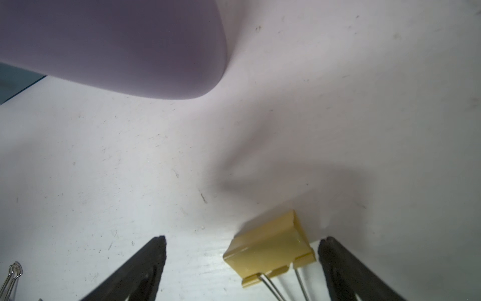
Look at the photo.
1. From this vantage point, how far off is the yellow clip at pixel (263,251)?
10.5 centimeters
